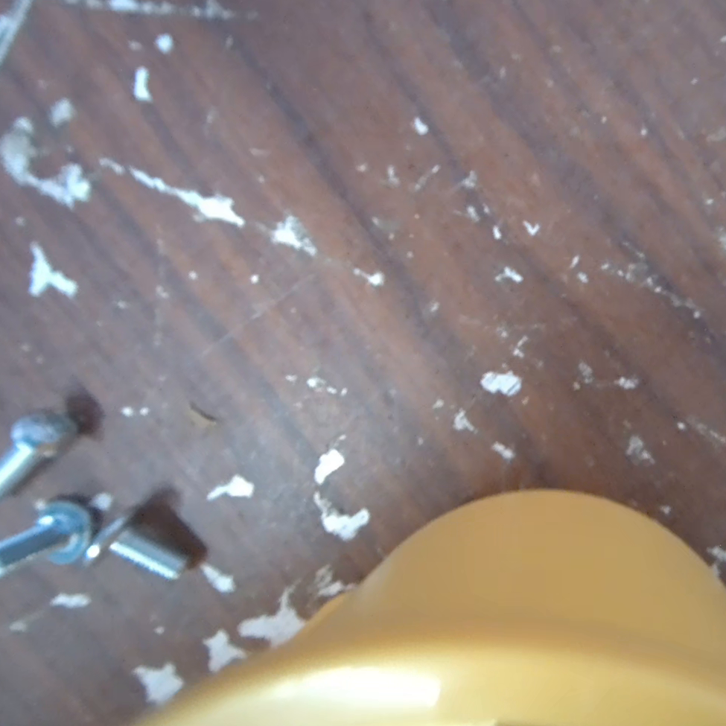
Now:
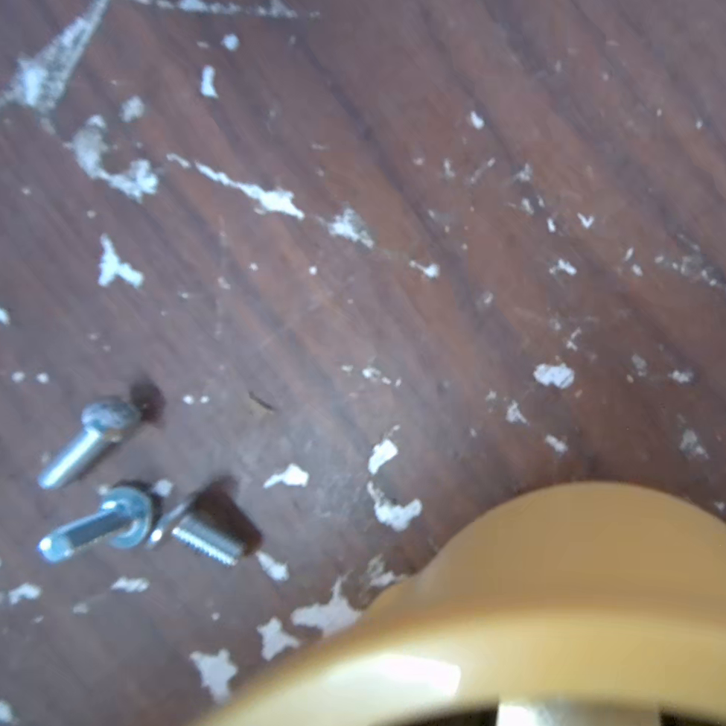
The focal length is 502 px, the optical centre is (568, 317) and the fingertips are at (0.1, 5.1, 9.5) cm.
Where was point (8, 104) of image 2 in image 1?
out of view
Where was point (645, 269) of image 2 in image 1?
[590, 277]
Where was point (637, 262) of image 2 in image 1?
[583, 270]
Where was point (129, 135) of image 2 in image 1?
[58, 139]
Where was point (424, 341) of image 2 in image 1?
[370, 350]
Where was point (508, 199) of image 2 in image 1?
[454, 207]
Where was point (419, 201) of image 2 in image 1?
[363, 208]
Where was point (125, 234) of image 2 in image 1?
[57, 242]
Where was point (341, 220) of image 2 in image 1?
[283, 227]
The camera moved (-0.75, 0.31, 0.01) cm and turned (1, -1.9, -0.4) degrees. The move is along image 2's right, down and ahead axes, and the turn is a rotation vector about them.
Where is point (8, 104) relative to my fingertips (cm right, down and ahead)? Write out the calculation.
Match in image 1: out of view, so can't triangulate
Depth ≈ 10.8 cm
Right of the camera ≈ -12.1 cm
Down from the camera ≈ -4.3 cm
Offset = (right, down, depth) - fingertips = (-12.1, -4.3, 10.8) - (0.1, 5.1, 9.5) = (-12.2, -9.4, 1.3) cm
Between the fingers? no
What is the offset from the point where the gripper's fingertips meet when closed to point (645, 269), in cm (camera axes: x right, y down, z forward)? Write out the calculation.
Match in image 1: (590, 277)
Lens distortion: small
With the camera's turn undone = (590, 277) rotated by (-1, 1.9, 0.4) degrees = (607, 286)
Shift in x = 607 - 645 = -38 px
Pixels from centre = 607 - 568 = 39 px
Depth = (focal length · move right - pixels from centre · move ahead) / shift = (502 · (-0.75) - 39 · 0.01) / (-38) = (-376.5 - 0.39) / (-38) = -376.89 / (-38) = 9.9 cm
Right of the camera = (x - centre x) · depth / focal length = (645 - 568) · 9.9 / 502 = 1.5 cm
Down from the camera = (y - centre y) · depth / focal length = (269 - 317) · 9.9 / 502 = -0.9 cm
Offset = (right, down, depth) - fingertips = (1.5, -0.9, 9.9) - (0.1, 5.1, 9.5) = (1.4, -6.0, 0.4) cm
Between the fingers? no
